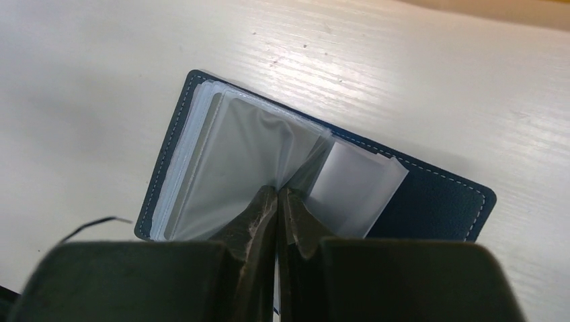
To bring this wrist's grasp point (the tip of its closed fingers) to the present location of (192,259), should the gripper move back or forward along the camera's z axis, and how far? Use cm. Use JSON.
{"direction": "back", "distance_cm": 11.4}

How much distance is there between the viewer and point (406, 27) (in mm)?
143

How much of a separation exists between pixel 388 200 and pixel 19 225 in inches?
9.39

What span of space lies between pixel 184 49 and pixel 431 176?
0.150 m

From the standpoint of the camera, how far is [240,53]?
0.521ft

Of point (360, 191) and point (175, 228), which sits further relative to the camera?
point (175, 228)

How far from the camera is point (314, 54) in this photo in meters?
0.152

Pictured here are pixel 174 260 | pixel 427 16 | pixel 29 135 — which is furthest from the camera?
pixel 29 135

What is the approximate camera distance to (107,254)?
33 millimetres

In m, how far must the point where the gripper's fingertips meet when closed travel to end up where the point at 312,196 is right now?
0.018

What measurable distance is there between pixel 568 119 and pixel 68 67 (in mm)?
273

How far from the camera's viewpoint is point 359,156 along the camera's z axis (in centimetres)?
14.9

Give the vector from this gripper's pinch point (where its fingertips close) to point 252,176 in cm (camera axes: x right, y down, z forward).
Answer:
(-1.4, -0.9, 1.1)

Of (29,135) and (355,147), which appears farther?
(29,135)

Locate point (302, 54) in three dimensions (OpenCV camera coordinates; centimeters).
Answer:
(1.1, -5.6, 15.3)

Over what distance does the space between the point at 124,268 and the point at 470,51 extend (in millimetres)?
166

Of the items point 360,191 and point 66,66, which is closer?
point 360,191

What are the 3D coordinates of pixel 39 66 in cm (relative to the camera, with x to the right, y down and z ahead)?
(-15.3, -5.9, 18.1)

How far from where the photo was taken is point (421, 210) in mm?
148

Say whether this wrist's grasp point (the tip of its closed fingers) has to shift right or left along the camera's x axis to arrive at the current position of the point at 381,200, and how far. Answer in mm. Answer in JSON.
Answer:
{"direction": "right", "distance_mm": 54}

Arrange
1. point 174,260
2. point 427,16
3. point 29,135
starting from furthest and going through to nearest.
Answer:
point 29,135
point 427,16
point 174,260

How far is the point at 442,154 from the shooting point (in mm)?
146

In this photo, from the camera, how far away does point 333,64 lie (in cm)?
15.1

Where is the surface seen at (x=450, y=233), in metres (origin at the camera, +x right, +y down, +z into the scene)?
(0.085, 0.038, 0.147)

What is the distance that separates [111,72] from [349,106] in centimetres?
14.2

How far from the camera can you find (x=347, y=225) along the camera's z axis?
15.2cm

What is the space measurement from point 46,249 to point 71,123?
9.0 cm
